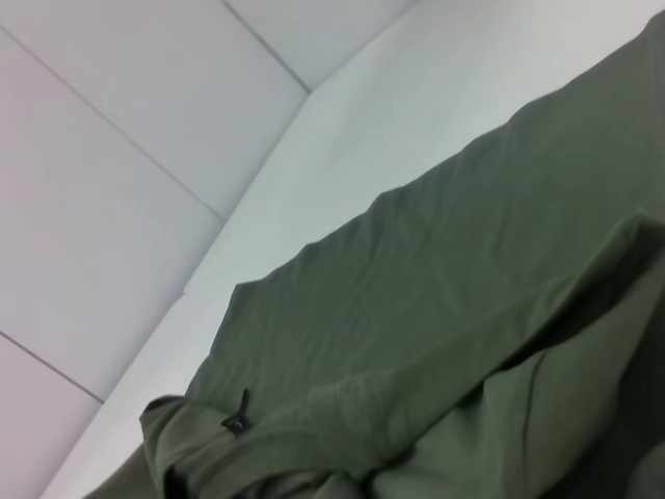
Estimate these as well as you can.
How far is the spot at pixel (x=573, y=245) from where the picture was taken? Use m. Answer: 0.352 metres
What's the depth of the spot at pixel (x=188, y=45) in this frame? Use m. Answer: 1.251 metres
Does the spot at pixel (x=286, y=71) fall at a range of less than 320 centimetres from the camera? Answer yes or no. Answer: yes
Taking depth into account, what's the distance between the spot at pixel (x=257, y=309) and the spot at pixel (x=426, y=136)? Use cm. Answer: 25.3 centimetres
